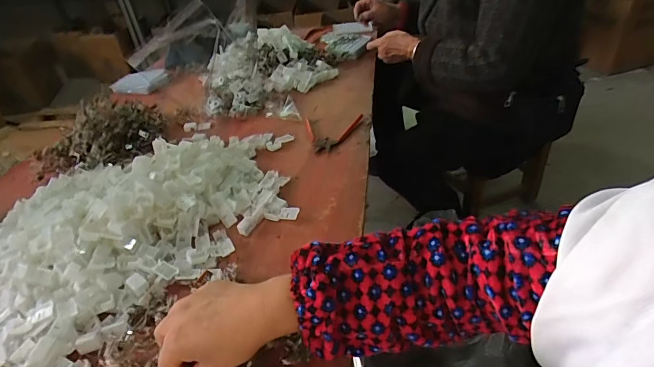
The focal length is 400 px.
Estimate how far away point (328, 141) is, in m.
0.748
